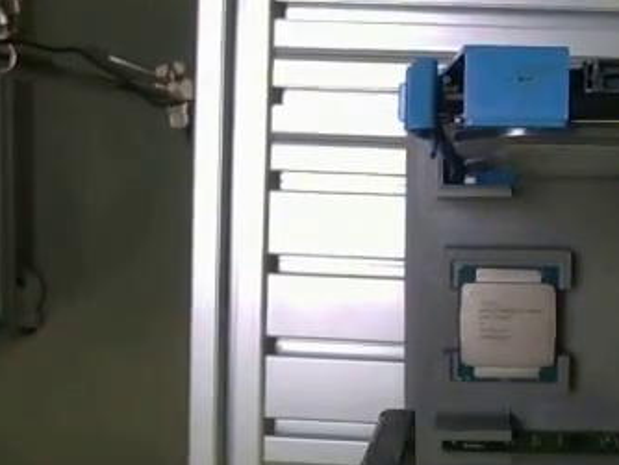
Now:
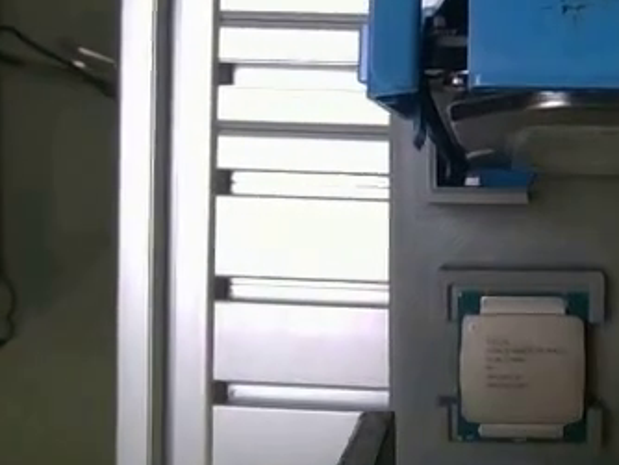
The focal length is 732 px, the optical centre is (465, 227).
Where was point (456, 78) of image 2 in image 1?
[457, 119]
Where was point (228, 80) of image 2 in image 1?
[280, 101]
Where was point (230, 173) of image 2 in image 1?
[280, 173]
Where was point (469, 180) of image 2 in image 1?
[468, 179]
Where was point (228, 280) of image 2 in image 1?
[278, 257]
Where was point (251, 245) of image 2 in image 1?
[297, 229]
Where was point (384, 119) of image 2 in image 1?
[403, 132]
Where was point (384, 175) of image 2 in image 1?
[402, 175]
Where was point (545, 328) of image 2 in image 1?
[525, 294]
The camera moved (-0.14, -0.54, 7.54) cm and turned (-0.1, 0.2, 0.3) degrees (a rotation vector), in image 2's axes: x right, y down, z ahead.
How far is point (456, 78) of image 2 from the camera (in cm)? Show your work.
In image 1: (457, 119)
Lens distortion: small
Corrected for the turn = (457, 119) rotated by (0.1, -0.2, -0.3) degrees = (454, 118)
Shift in y = 118 - 78 = 40 px
Pixels from centre = 118 - 227 = -109 px
Depth = (focal length * move down - pixels from centre * move ahead) / shift = (732 * (-0.54) - (-109) * 7.54) / 40 = (-395.28 - (-821.86)) / 40 = 426.58 / 40 = 10.7 cm
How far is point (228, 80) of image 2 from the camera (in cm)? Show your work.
In image 1: (280, 101)
Lens distortion: small
Corrected for the turn = (280, 101) rotated by (0.1, -0.2, -0.3) degrees = (277, 101)
Shift in x = 277 - 228 = 49 px
Pixels from centre = 277 - 465 = -188 px
Depth = (focal length * move right - pixels from centre * move ahead) / shift = (732 * (-0.14) - (-188) * 7.54) / 49 = (-102.48 - (-1417.52)) / 49 = 1315.04 / 49 = 26.8 cm
